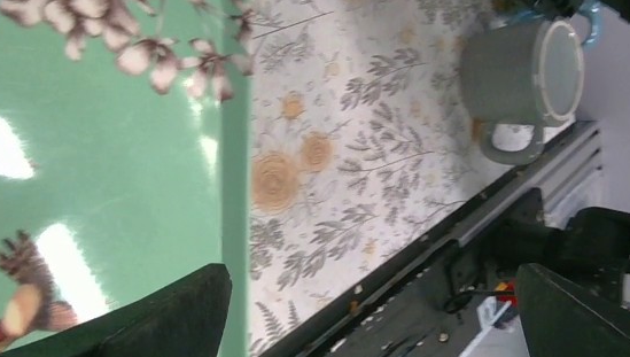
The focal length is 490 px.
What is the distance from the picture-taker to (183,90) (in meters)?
0.299

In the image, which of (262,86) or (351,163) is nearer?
(262,86)

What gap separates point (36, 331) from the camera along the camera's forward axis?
0.259 m

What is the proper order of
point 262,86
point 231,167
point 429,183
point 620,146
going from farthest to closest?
point 620,146, point 429,183, point 262,86, point 231,167

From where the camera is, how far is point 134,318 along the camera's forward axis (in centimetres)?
10.1

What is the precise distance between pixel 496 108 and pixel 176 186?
306mm

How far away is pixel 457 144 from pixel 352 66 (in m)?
0.154

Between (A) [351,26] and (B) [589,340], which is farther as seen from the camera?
(A) [351,26]

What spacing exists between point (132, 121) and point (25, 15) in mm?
65

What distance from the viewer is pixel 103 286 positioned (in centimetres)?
27.7

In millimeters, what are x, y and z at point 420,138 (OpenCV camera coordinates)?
(96, -36, 442)

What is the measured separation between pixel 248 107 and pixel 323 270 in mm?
140

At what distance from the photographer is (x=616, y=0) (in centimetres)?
25.2

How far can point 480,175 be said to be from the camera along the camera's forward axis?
509mm

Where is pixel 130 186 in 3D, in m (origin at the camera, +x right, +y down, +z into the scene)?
(-0.099, 0.005, 0.284)

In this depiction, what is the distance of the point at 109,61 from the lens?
275 mm

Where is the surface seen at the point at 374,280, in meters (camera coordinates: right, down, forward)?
(0.052, 0.088, 0.419)

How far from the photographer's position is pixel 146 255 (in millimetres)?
291

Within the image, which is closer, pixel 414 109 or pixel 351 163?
pixel 351 163

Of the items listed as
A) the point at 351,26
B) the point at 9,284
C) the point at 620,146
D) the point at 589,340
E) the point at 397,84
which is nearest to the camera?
the point at 589,340

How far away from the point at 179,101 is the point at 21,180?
8.9 centimetres

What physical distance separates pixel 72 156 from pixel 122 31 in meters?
0.070

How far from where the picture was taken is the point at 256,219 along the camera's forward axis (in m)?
0.339
